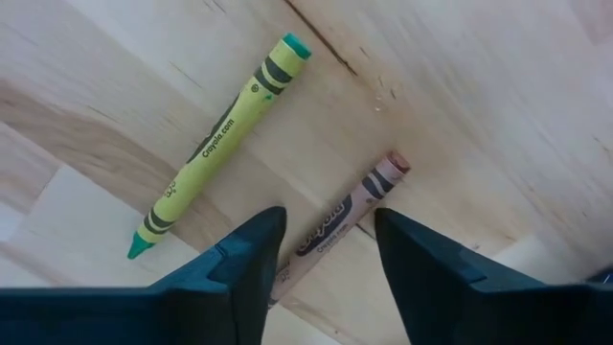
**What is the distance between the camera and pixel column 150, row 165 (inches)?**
~4.1 inches.

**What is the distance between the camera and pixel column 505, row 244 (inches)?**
~4.7 inches.

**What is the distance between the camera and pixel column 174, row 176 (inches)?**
~4.1 inches.

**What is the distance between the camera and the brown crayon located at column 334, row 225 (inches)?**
~4.3 inches.

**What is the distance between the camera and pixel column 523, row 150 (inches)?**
~4.0 inches.

